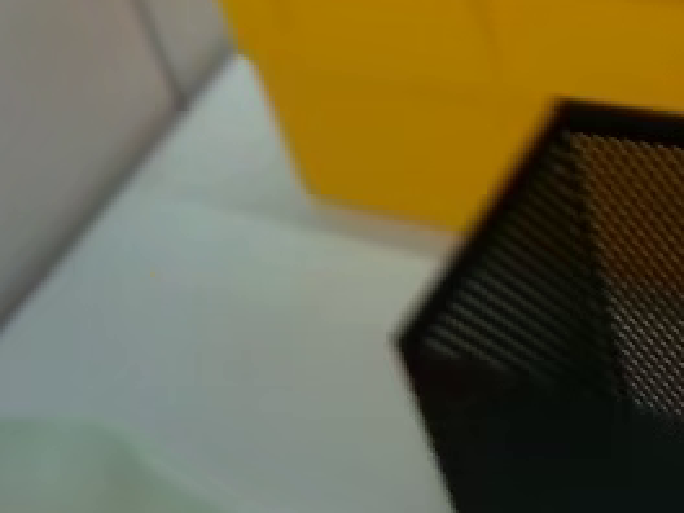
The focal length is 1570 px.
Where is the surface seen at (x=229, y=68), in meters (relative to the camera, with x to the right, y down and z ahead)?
(-0.040, -0.067, 0.561)

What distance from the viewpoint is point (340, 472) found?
0.42 m

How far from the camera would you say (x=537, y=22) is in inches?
14.80

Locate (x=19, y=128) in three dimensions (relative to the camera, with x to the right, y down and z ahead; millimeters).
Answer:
(-100, -40, 485)

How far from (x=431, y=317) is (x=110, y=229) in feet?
0.77

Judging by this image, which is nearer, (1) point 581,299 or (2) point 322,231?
(1) point 581,299

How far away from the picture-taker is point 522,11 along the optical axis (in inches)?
14.80

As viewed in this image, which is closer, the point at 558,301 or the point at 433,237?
the point at 558,301

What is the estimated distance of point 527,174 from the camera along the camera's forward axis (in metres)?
0.32

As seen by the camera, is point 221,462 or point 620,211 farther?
point 221,462

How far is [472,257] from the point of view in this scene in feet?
1.01

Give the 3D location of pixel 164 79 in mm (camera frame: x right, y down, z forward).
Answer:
(-61, -61, 541)

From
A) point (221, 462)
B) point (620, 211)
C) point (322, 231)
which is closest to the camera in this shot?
point (620, 211)

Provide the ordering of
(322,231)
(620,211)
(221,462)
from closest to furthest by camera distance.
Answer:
(620,211), (221,462), (322,231)

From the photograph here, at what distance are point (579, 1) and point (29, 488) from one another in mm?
170

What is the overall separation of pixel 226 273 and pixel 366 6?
0.11 meters

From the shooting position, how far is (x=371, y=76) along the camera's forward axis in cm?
42.5

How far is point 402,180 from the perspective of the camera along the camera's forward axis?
458 millimetres

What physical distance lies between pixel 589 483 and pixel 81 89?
0.886 ft

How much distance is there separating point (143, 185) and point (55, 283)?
0.161ft

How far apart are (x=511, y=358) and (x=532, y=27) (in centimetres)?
8.9

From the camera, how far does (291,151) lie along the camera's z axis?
47.5 cm

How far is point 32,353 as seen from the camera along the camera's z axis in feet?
1.56
